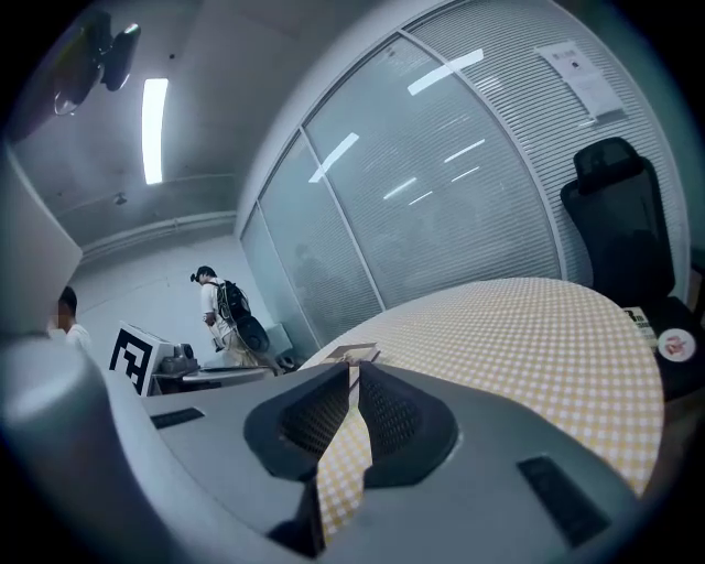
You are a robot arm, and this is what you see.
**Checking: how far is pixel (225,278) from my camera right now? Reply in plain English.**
It's roughly 2.36 m from the lens.

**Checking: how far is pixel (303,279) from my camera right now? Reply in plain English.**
It's roughly 1.70 m from the lens.

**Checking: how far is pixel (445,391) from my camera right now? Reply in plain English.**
It's roughly 0.06 m from the lens.

